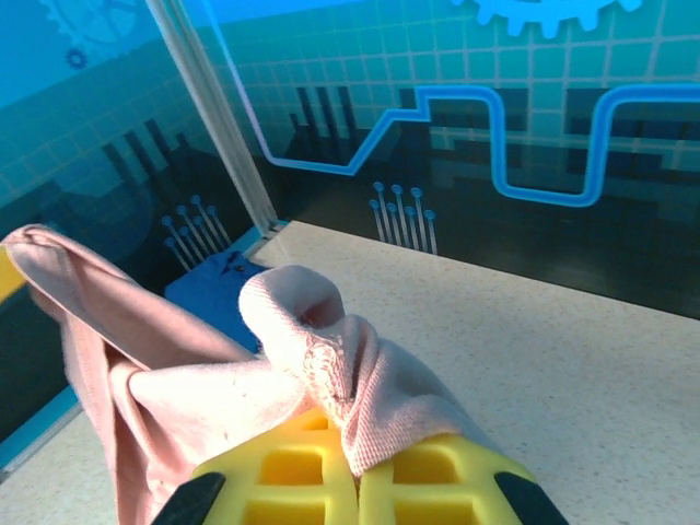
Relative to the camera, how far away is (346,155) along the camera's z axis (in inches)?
28.49

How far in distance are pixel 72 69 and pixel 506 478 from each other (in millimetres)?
806

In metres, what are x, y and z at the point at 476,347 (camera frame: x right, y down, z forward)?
(0.171, 0.110, 0.585)

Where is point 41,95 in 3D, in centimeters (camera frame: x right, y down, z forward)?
(-45.7, -25.2, 62.3)

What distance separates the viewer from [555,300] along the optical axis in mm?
610

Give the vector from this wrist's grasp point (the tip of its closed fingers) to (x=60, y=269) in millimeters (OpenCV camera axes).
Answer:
(-165, -33, 145)

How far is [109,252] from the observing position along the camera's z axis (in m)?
0.751

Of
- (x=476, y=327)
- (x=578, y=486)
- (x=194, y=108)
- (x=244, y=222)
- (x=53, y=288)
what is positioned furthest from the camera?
(x=244, y=222)

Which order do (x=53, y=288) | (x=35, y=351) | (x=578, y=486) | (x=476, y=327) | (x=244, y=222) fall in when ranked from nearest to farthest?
(x=53, y=288) < (x=578, y=486) < (x=476, y=327) < (x=35, y=351) < (x=244, y=222)

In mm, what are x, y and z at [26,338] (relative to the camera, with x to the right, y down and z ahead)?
(-520, 115, 678)

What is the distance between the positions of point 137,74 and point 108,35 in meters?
0.066

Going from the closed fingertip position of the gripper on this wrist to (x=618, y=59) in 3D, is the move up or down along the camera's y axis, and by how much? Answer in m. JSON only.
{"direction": "up", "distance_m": 0.237}

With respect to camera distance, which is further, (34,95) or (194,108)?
(194,108)

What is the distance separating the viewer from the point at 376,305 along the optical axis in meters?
0.691

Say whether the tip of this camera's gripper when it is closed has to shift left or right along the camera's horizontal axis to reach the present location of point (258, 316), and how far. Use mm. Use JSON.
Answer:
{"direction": "left", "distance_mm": 20}

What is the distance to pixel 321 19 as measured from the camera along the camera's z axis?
0.582 m

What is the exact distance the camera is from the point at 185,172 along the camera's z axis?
82.7cm

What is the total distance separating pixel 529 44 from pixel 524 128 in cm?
9.5

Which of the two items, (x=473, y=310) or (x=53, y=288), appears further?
(x=473, y=310)

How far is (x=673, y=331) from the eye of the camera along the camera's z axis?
529 millimetres

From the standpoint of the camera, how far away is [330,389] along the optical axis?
0.247 feet

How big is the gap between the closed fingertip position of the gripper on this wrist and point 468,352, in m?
0.521

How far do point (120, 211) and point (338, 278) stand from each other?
0.401m

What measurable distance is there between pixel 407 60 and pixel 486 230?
0.873ft

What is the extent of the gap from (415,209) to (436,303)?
0.160 metres

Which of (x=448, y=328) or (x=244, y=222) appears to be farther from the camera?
(x=244, y=222)

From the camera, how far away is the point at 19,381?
2.243 feet
